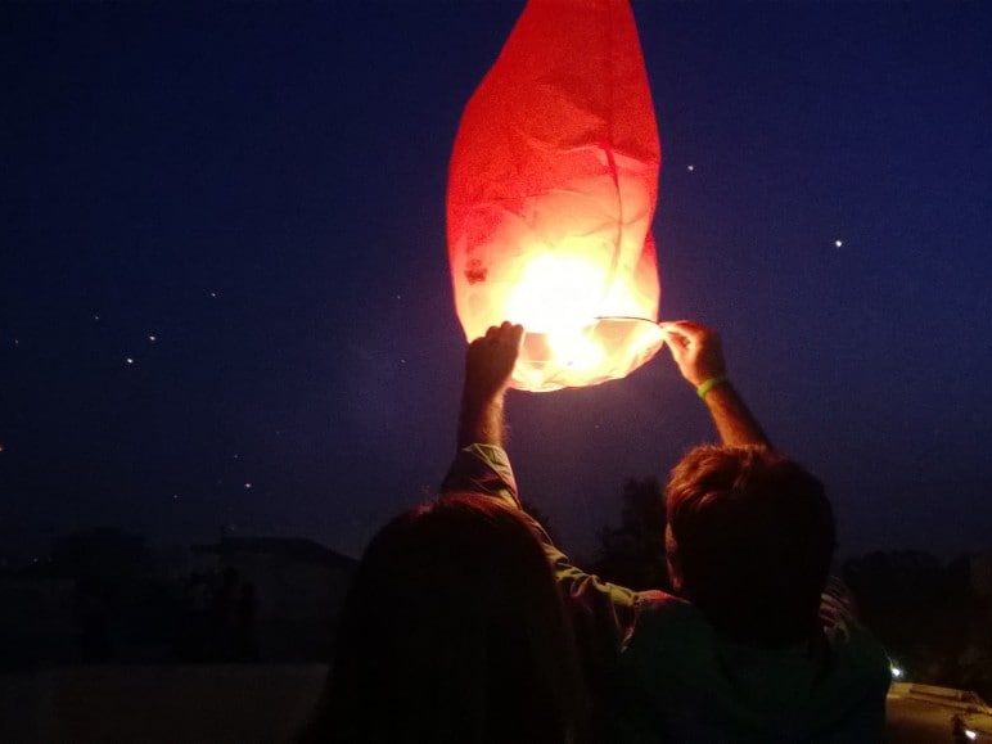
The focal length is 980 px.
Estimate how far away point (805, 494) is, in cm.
125.1
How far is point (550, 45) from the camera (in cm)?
146.3
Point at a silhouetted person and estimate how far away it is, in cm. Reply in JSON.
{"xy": [721, 582], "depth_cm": 124.9}
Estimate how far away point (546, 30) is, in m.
1.48
